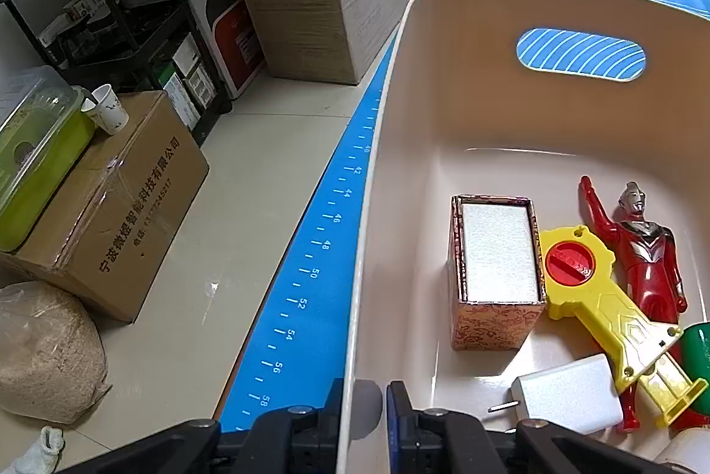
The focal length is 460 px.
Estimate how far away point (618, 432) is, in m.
0.191
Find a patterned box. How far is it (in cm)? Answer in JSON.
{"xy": [496, 262], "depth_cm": 18.7}
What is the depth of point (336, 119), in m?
0.963
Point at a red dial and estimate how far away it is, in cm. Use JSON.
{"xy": [570, 264], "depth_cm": 21.5}
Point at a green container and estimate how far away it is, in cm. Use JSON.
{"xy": [13, 164], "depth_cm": 57.7}
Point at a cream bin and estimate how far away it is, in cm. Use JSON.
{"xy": [603, 12], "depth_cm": 19.7}
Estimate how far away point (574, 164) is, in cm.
27.4
